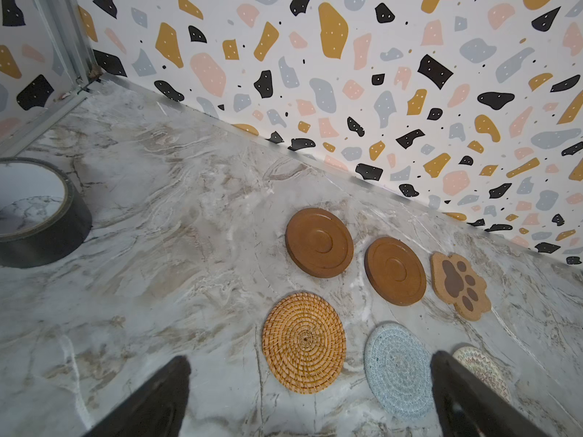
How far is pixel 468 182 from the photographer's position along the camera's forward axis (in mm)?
482

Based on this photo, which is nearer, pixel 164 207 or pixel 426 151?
pixel 164 207

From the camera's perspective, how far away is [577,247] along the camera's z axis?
0.544 meters

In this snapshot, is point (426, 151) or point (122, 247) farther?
point (426, 151)

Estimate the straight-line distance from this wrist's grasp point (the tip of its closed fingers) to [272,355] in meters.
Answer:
0.207

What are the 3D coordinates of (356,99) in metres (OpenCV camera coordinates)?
(0.110, -0.184, 0.410)

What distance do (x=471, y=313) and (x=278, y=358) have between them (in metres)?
0.335

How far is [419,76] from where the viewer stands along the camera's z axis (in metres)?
0.367

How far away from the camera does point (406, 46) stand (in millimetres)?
344

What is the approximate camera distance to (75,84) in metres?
0.449

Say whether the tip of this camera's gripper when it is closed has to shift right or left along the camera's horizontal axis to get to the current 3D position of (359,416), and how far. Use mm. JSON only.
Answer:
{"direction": "right", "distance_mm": 73}

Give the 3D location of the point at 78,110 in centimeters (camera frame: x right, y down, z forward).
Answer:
(-30.4, -14.4, 38.4)

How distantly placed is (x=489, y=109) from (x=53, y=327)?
616mm

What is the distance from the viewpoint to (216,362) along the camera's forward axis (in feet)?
0.860

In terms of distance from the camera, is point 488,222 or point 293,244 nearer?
point 293,244

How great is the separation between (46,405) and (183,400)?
0.747ft

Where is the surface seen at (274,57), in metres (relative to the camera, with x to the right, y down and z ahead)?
(-0.024, -0.229, 0.390)

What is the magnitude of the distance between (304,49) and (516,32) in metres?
0.278

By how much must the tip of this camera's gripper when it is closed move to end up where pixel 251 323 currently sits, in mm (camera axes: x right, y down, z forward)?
(-52, 62, 201)

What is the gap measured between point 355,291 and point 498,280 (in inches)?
13.24

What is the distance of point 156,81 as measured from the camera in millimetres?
457

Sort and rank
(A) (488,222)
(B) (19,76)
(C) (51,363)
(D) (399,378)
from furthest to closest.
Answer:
(A) (488,222) > (B) (19,76) > (D) (399,378) > (C) (51,363)

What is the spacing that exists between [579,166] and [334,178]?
0.444 m

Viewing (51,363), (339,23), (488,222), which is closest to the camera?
(51,363)

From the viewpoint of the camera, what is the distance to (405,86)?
380mm

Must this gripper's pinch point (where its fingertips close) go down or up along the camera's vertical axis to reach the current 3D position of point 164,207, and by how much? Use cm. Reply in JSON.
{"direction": "up", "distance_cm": 6.7}

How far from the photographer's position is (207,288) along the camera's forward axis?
30.0 cm
